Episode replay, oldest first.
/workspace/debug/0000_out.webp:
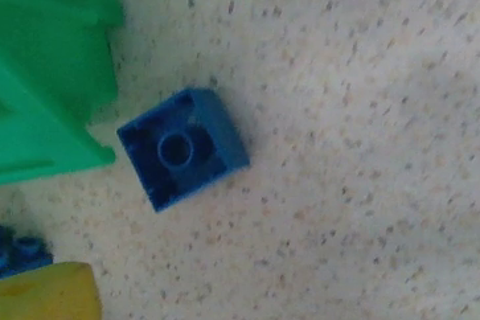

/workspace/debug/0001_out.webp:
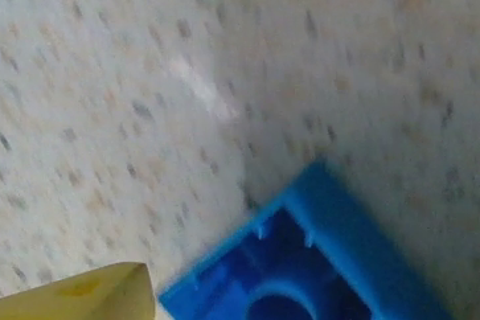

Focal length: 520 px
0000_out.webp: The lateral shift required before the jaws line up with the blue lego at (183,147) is 1.9 inches left.
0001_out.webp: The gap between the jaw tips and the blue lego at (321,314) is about 0.3 inches.
